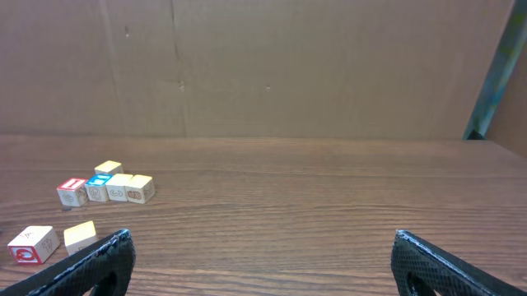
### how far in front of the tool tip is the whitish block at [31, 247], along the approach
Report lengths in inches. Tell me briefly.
Roughly 5.8 inches.

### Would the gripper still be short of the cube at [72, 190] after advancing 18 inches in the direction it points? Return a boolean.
False

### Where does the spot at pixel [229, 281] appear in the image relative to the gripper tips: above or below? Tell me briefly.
In the image, the spot at pixel [229, 281] is below the gripper tips.

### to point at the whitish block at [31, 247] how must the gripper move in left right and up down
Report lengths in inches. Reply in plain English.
Needs 10.1 inches to the left and 6.0 inches down to point at the whitish block at [31, 247].

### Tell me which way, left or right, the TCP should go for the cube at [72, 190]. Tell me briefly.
I'd say left.

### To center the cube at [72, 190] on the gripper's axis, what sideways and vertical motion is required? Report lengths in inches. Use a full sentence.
Move the gripper 11.0 inches to the left and 5.8 inches down.

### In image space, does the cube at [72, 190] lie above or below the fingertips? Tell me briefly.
In the camera image, the cube at [72, 190] is above the fingertips.

